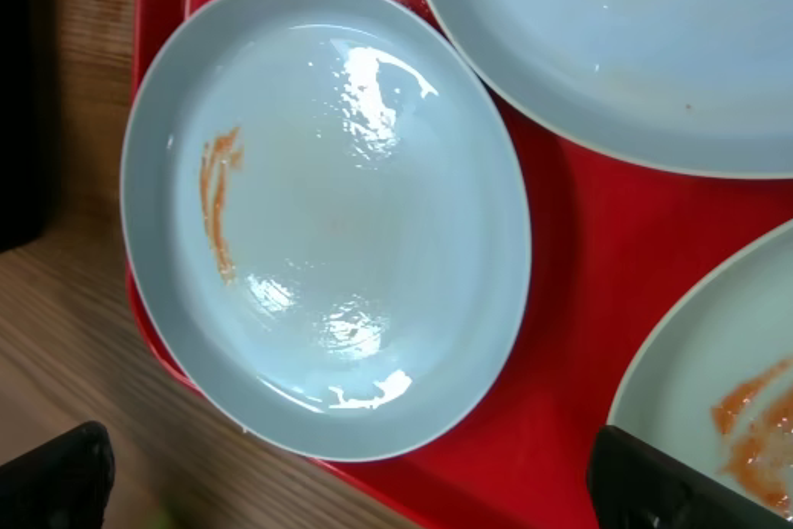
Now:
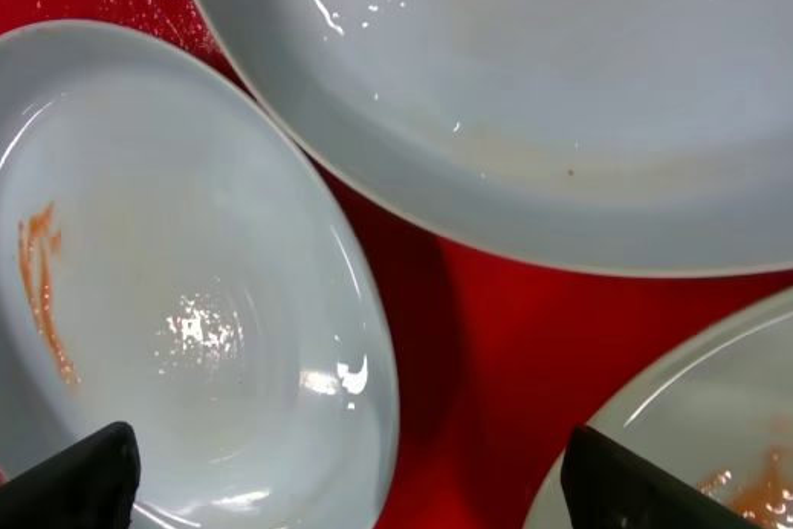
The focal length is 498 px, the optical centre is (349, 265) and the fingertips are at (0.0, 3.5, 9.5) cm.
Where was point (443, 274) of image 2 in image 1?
[565, 171]
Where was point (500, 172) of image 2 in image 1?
[629, 102]
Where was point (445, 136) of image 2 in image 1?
[587, 75]
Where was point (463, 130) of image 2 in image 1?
[602, 70]
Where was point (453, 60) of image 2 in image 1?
[602, 16]
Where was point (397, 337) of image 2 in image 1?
[534, 247]
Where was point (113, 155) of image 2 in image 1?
[299, 88]
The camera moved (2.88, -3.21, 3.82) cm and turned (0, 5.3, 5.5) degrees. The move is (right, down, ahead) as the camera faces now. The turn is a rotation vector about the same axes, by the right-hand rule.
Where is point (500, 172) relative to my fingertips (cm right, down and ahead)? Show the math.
In image 1: (629, 102)
Lens distortion: small
Without the rotation = (629, 102) rotated by (0, -5.3, -5.5) degrees = (555, 86)
Shift in y = 86 - 172 = -86 px
Pixels from centre = 86 - 265 = -179 px
Depth = (focal length * move down - pixels from centre * move ahead) / shift = (498 * (-3.21) - (-179) * 3.82) / (-86) = (-1598.58 - (-683.78)) / (-86) = -914.8 / (-86) = 10.6 cm
Right of the camera = (x - centre x) * depth / focal length = (500 - 349) * 10.6 / 498 = 3.2 cm
Down from the camera = (y - centre y) * depth / focal length = (172 - 265) * 10.6 / 498 = -2.0 cm
From the fingertips = (right, down, depth) - fingertips = (3.2, -2.0, 10.6) - (0.0, 3.5, 9.5) = (3.2, -5.5, 1.1) cm
Would closing now pinch that exact spot? no
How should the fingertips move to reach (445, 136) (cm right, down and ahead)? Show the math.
In image 1: (587, 75)
Lens distortion: small
Without the rotation = (587, 75) rotated by (0, -5.3, -5.5) degrees = (514, 63)
Shift in y = 63 - 136 = -73 px
Pixels from centre = 63 - 265 = -202 px
Depth = (focal length * move down - pixels from centre * move ahead) / shift = (498 * (-3.21) - (-202) * 3.82) / (-73) = (-1598.58 - (-771.64)) / (-73) = -826.94 / (-73) = 11.3 cm
Right of the camera = (x - centre x) * depth / focal length = (445 - 349) * 11.3 / 498 = 2.2 cm
Down from the camera = (y - centre y) * depth / focal length = (136 - 265) * 11.3 / 498 = -2.9 cm
From the fingertips = (right, down, depth) - fingertips = (2.2, -2.9, 11.3) - (0.0, 3.5, 9.5) = (2.2, -6.4, 1.8) cm
Would closing now pinch that exact spot? no
